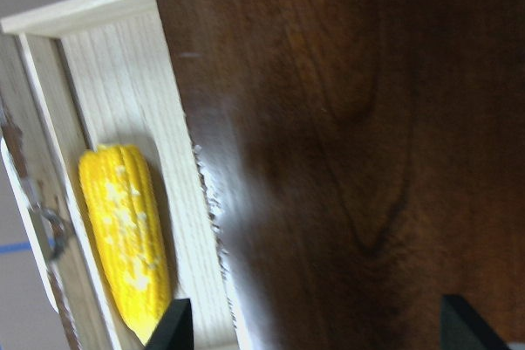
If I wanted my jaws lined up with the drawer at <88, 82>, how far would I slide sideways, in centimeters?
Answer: 17.5 cm to the left
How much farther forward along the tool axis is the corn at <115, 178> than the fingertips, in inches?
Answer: Approx. 5.7 in
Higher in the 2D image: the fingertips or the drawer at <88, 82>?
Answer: The drawer at <88, 82>
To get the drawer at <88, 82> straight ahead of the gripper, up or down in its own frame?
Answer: Up
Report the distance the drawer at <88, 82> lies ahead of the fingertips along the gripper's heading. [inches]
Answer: Approx. 7.4 in
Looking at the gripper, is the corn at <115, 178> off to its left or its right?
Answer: Left
